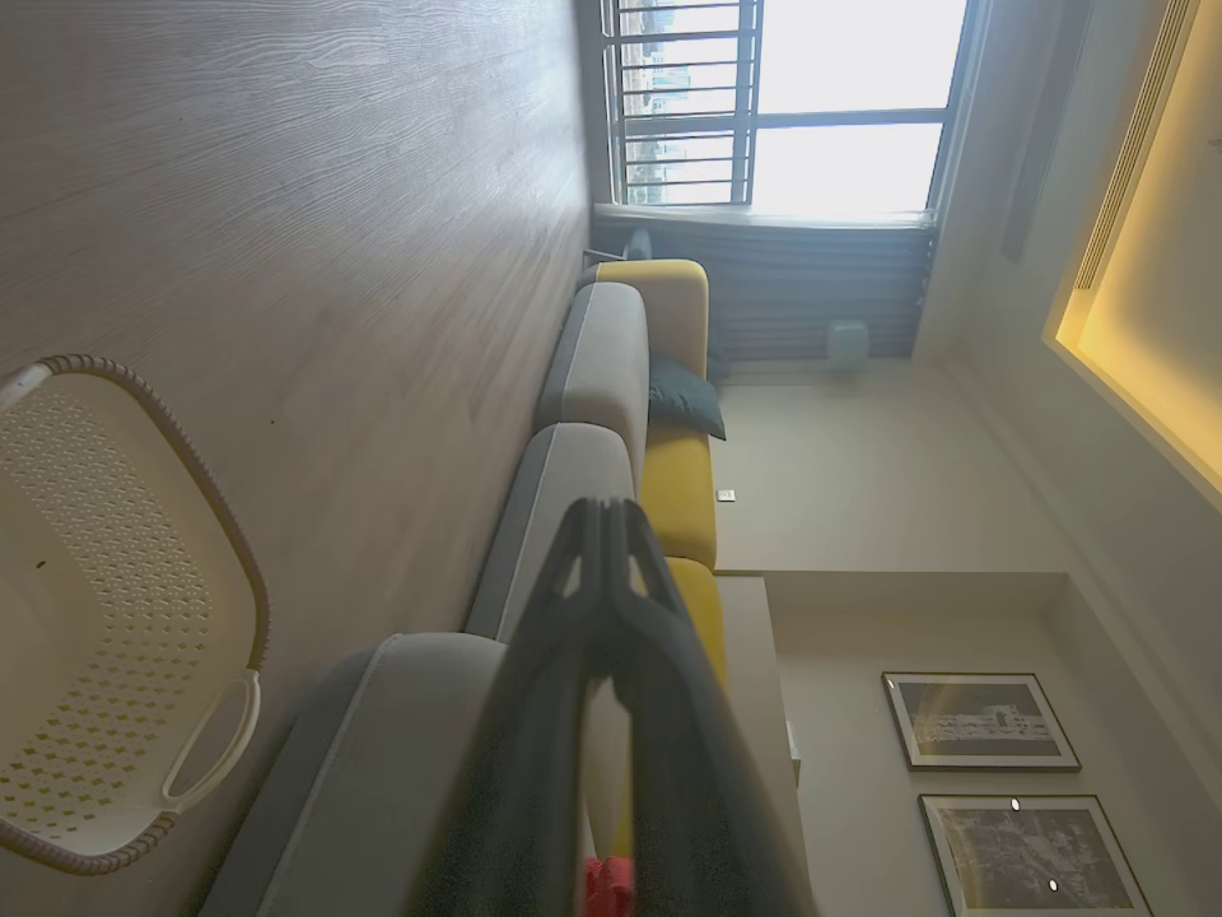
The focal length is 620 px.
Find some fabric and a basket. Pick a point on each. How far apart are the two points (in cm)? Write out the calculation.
Fabric: pixel (680, 498), depth ≈ 240.4 cm
Basket: pixel (41, 609), depth ≈ 46.2 cm
Offset across the image ≈ 68.3 cm
Depth offset = 240.4 − 46.2 = 194.2 cm
Straight-line distance = √(offset across the image² + depth offset²) = √(68.3² + 194.2²) = 205.9 cm
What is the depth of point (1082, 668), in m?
2.28
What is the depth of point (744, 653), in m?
2.19
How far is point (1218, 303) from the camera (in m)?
2.33
